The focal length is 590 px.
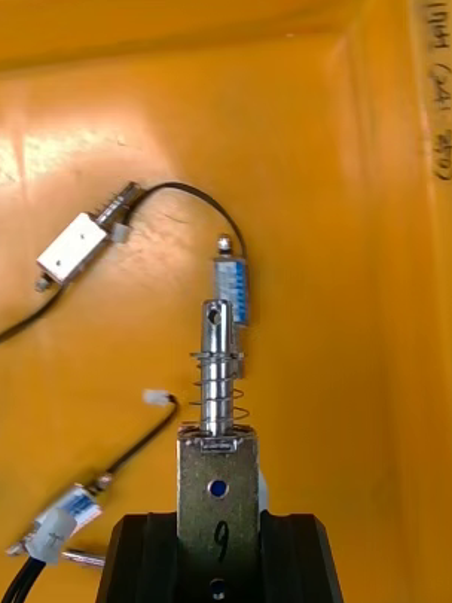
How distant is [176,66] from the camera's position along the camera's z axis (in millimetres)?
247

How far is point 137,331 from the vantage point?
263mm

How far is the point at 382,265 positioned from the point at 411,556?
0.14m

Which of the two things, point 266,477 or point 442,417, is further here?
point 266,477

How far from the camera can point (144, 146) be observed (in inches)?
9.93

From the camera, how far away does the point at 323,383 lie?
0.877ft

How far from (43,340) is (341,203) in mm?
146

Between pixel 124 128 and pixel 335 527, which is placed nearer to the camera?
pixel 124 128

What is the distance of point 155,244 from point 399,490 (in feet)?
0.52

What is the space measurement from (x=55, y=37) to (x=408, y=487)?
9.54 inches

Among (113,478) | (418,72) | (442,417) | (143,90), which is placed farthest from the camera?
(113,478)

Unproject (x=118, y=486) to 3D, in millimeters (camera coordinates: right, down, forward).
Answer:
(-49, 84, 273)

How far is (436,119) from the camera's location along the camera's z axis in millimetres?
186

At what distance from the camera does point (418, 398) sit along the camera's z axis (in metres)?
0.23

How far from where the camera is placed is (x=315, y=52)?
0.809ft

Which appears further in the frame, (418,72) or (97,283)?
(97,283)

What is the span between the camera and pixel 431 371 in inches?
8.37

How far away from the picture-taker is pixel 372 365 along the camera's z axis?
266 millimetres

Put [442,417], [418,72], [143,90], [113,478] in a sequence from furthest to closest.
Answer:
[113,478] > [143,90] > [442,417] > [418,72]

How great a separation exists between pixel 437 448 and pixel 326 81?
6.16 inches

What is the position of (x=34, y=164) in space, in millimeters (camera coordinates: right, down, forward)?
(-84, -60, 253)

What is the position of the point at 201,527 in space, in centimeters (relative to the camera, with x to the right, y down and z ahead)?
(-0.4, 3.8, 10.0)

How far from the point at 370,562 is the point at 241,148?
0.652 feet
